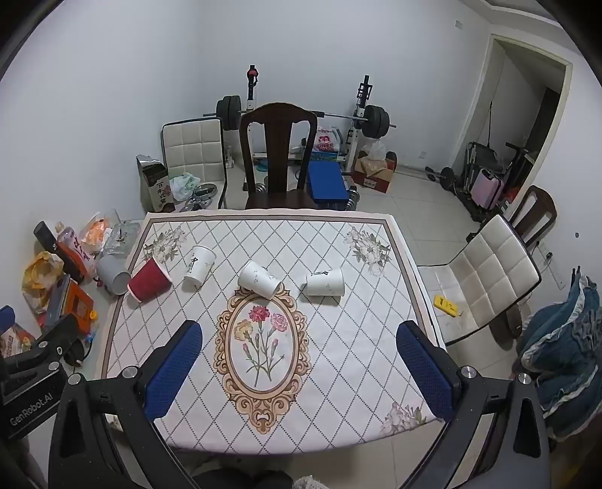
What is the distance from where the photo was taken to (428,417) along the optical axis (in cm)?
39.0

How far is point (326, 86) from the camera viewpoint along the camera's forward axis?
1779 millimetres

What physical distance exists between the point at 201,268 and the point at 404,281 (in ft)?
1.889

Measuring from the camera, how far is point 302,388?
0.441 metres

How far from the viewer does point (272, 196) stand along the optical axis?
1.375 m

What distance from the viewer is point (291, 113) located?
3.579 feet

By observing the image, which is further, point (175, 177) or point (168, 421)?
point (175, 177)

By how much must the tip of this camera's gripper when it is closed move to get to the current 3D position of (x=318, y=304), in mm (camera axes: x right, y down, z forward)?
(49, 90, 448)

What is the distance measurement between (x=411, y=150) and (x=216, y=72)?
2350mm

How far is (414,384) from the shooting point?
1.469ft

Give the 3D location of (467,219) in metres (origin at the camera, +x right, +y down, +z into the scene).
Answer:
(1.971, -0.418, 2.174)

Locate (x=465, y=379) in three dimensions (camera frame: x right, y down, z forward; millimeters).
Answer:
(61, 46, 59)

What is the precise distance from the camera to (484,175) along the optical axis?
6.415 ft

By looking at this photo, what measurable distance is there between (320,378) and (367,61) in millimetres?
2465

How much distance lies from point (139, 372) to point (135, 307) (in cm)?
60.0

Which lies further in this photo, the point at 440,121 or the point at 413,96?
the point at 440,121

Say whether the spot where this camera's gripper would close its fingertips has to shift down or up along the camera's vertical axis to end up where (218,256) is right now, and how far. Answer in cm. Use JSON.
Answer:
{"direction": "up", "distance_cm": 3.3}

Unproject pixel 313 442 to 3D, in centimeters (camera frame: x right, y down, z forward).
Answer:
(2.9, 38.8, 36.2)

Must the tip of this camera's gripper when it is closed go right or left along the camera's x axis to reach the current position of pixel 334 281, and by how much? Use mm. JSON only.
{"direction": "right", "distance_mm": 84}

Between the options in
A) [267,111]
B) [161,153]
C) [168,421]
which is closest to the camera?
[168,421]

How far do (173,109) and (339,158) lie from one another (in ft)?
5.361

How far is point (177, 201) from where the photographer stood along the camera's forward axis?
119.3 cm

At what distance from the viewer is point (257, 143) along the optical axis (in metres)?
2.244

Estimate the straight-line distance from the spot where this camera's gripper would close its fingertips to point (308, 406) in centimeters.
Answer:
40.4

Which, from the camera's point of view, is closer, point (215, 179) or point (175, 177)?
point (175, 177)

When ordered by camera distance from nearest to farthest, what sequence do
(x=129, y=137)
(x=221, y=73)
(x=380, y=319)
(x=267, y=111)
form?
(x=380, y=319), (x=129, y=137), (x=267, y=111), (x=221, y=73)

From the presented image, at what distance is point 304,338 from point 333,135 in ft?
6.641
